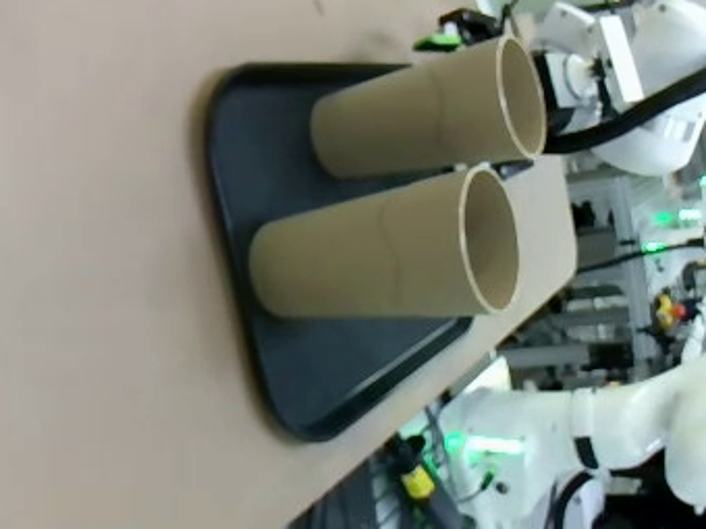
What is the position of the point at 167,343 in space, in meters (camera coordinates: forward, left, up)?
(0.425, 0.107, -0.044)

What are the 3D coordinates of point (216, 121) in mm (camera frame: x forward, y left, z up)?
(466, 86, 90)

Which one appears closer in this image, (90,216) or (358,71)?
(90,216)

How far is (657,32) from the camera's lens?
0.633 m

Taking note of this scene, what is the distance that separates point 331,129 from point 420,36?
254 millimetres

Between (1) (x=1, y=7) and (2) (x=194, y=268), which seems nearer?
(1) (x=1, y=7)

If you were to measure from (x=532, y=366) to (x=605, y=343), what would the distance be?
296 mm

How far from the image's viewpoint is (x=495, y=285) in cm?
45.2

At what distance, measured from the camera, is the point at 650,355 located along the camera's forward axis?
2.268m

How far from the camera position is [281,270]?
47.1 cm

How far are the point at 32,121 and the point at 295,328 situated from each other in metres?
0.238

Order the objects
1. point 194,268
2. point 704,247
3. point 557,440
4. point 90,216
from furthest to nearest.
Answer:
1. point 704,247
2. point 557,440
3. point 194,268
4. point 90,216

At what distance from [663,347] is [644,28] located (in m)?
1.821

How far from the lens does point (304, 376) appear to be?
0.524 meters

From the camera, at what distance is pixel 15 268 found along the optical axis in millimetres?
346

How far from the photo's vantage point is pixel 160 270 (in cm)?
42.8

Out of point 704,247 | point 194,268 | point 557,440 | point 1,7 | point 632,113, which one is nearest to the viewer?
point 1,7

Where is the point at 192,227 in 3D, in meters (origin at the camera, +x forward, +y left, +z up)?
(0.454, 0.098, 0.023)

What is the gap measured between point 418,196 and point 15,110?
22.1 centimetres

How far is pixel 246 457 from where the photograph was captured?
18.34 inches

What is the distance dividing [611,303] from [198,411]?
229.1cm

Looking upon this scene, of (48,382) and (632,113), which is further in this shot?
(632,113)

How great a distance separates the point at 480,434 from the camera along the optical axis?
1.006m
